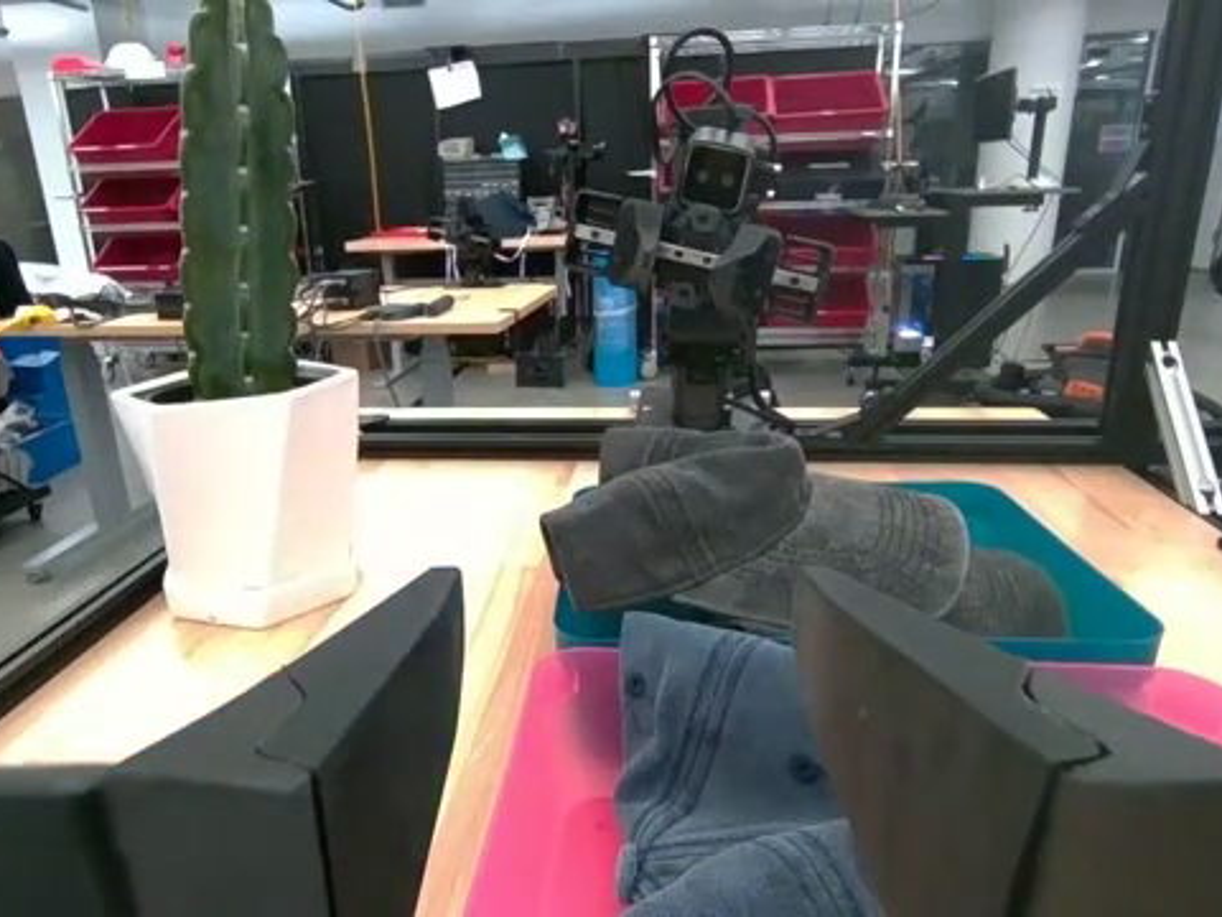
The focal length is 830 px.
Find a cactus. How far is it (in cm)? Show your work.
Position in the image: (238, 166)
Opposite edges: (182, 199), (291, 199)
Size in the image = 291 - 182 = 109 px
True size ~ 6.0 cm
Depth = focal length * true size / size in the image = 830 * 6.0 / 109 = 45.7 cm
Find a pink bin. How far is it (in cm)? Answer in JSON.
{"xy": [543, 877], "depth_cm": 31.8}
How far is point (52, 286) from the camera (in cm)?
232.3
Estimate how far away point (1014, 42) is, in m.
3.668
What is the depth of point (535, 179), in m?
3.978
